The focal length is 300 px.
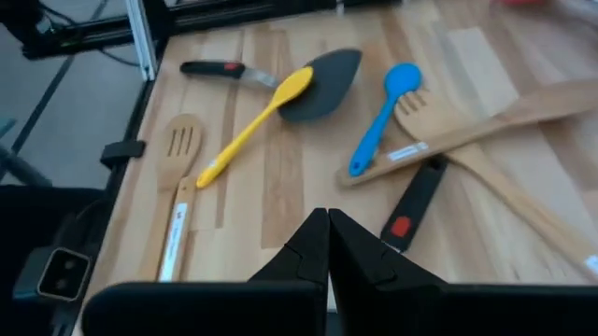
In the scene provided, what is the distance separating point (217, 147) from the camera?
0.388m

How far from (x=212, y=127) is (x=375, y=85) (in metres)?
0.225

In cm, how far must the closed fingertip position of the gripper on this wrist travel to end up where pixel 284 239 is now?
20.9

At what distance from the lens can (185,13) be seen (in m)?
0.551

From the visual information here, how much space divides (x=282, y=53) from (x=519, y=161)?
34.5 centimetres

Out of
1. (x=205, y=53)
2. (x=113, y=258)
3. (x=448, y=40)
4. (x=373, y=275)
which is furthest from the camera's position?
(x=205, y=53)

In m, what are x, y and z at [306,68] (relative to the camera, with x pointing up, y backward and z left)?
(0.131, -0.395, -0.009)

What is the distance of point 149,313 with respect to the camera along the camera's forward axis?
0.035 meters

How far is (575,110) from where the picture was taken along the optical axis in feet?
1.002

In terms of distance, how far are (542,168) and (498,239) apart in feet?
0.316

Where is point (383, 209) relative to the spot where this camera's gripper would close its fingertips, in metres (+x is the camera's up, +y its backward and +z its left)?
(-0.023, -0.201, -0.076)

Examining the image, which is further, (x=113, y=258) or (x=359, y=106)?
(x=359, y=106)

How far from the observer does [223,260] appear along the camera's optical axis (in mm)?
307

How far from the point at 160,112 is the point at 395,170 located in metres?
0.337

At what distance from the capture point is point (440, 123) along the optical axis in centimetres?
35.1

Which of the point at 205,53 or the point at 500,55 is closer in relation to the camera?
the point at 500,55

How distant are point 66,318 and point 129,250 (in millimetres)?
80

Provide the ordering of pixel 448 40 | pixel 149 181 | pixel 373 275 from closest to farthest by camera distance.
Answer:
pixel 373 275 < pixel 149 181 < pixel 448 40

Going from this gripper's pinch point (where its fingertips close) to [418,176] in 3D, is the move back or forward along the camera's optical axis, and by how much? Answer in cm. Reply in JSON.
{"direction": "forward", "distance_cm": 19.7}

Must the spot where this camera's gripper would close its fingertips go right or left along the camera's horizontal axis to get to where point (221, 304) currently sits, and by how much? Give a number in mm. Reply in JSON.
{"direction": "left", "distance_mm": 19}

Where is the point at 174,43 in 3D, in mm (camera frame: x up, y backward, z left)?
(221, -532, 219)

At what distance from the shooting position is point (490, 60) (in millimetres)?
397

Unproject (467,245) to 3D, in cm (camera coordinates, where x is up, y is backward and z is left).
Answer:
(-7.1, -27.8, -15.5)

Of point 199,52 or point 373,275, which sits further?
point 199,52

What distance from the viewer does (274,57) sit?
0.469 m

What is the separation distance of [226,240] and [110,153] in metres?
0.216

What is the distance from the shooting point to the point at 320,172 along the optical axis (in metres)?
0.346
